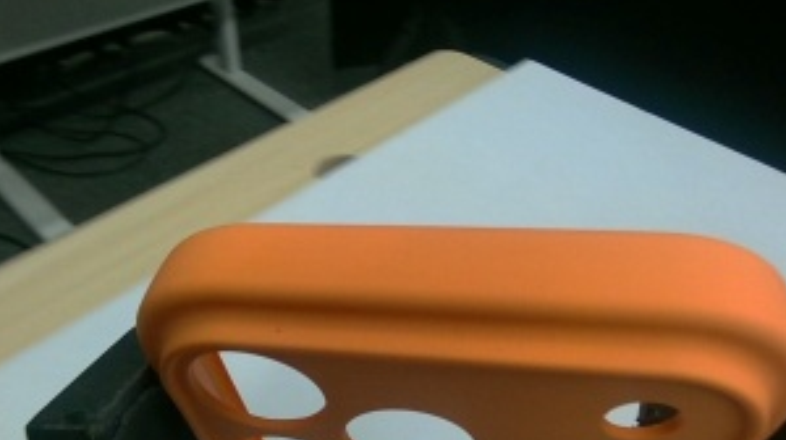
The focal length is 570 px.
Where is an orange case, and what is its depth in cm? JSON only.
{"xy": [499, 328], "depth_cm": 5.6}
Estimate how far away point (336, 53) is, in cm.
155.0
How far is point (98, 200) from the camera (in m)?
1.396
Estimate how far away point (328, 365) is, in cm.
6.2
